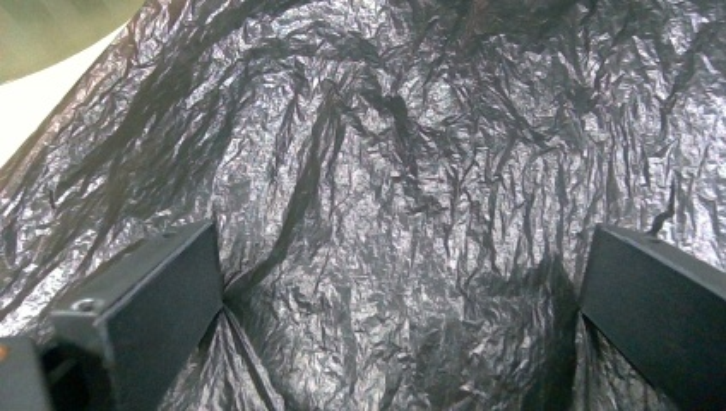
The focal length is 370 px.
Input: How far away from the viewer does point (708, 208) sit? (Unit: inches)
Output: 4.0
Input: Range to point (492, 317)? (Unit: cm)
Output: 10.0
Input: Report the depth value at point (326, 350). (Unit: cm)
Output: 8.7
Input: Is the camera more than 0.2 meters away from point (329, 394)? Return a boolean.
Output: False
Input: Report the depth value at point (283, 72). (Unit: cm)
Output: 14.4
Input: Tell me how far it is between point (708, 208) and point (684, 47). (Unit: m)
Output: 0.080
